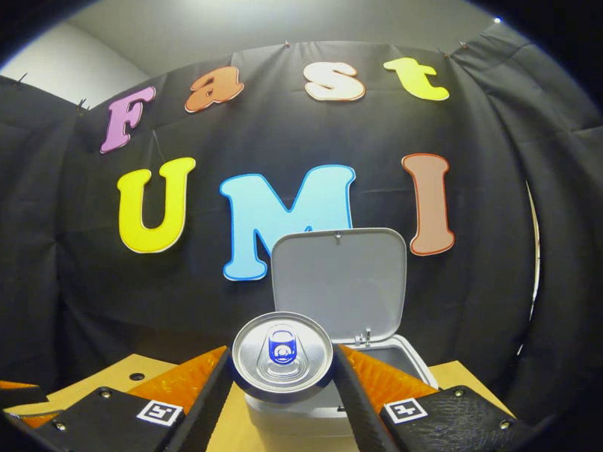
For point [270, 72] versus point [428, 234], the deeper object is point [270, 72].
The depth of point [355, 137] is 0.587 meters.
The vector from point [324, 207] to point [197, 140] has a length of 0.433 meters.
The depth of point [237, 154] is 0.603 meters.
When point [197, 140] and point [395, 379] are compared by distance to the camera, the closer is point [395, 379].
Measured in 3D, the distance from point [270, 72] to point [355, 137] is 0.409 meters.
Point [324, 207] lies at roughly 0.556 meters from the camera.
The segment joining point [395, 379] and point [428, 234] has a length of 0.559 meters.
